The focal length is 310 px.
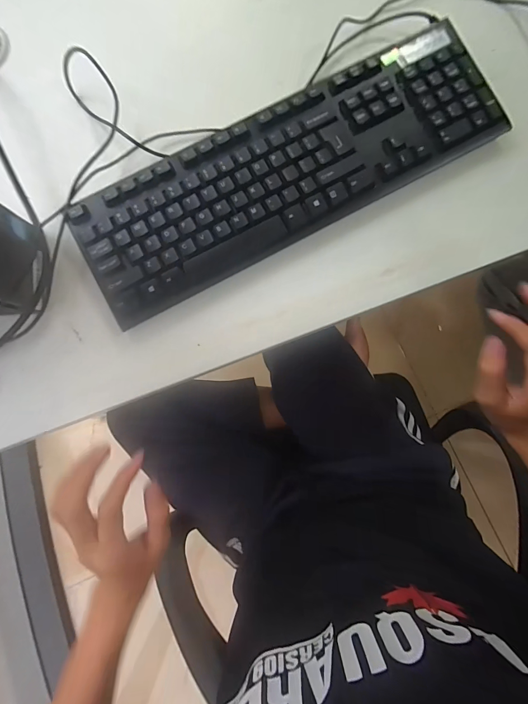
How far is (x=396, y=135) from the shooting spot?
0.31 metres

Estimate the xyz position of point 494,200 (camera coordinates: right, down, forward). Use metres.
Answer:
(0.246, -0.162, 0.334)

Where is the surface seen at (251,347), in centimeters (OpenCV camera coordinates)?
(-1.3, -0.4, 32.0)

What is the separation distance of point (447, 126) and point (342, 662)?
1.558 ft

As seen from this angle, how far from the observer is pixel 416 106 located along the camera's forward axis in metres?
0.32

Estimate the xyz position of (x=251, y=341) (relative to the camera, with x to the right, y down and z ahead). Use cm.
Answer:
(-1.2, -1.1, 32.0)

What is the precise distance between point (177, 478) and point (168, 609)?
19.0 cm

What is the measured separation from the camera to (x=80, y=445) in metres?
0.53

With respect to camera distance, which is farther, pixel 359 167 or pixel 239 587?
pixel 239 587

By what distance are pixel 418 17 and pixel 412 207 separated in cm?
20.4

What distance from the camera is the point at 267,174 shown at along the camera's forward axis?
311 mm

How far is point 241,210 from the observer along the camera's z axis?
1.013ft

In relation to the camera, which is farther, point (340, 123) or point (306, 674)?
point (340, 123)

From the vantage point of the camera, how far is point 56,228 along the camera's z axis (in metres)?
0.31

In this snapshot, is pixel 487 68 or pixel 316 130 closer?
pixel 316 130

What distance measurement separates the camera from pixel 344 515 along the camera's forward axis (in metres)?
0.46

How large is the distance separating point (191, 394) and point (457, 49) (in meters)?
0.61

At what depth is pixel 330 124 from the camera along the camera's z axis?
0.32 meters

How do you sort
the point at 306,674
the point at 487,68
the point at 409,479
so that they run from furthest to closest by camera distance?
the point at 409,479 → the point at 487,68 → the point at 306,674

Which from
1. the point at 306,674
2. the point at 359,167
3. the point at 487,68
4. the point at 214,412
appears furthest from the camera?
the point at 214,412

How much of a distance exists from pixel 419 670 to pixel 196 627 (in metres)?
0.37

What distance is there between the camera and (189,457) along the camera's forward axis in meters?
0.60

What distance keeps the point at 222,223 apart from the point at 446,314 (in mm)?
909
